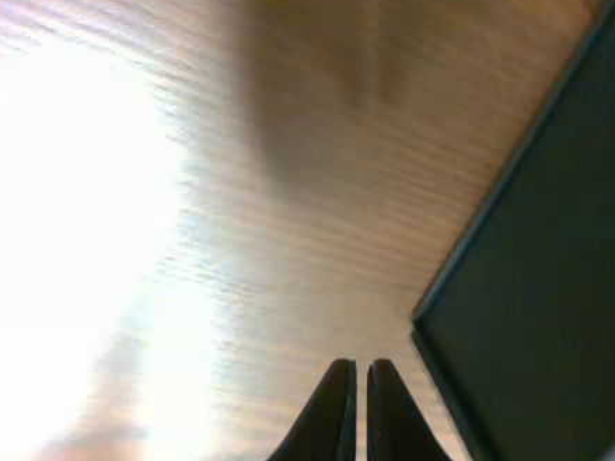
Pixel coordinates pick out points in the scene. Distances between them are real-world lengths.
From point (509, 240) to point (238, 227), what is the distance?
0.275ft

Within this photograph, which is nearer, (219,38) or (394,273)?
(219,38)

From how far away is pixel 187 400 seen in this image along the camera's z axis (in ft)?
0.574

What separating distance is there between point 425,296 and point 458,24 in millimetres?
94

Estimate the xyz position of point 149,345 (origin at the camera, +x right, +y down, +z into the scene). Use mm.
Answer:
(-53, 39, 160)

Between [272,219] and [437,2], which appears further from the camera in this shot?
[272,219]

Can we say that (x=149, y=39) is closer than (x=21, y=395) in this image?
Yes

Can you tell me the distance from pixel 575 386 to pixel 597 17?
0.107m

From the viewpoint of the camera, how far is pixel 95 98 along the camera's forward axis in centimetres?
12.1

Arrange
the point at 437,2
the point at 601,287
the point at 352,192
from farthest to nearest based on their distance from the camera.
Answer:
the point at 352,192
the point at 437,2
the point at 601,287

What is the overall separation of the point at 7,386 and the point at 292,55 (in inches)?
5.50

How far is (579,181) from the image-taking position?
0.115 m

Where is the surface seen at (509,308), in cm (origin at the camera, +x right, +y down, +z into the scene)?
(5.8, 2.3, 12.6)

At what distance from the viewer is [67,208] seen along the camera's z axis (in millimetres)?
134

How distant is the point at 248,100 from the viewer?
0.126m

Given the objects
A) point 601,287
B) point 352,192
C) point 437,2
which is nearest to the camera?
point 601,287

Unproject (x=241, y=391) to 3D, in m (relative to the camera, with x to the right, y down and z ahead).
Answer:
(-0.024, 0.061, 0.177)

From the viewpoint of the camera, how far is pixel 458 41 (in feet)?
0.413

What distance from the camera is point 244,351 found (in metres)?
0.168

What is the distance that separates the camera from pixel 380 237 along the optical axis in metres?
0.154

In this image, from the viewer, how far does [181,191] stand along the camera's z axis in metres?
0.136

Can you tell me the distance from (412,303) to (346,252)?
3.6 cm

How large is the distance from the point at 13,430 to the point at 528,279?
0.584ft
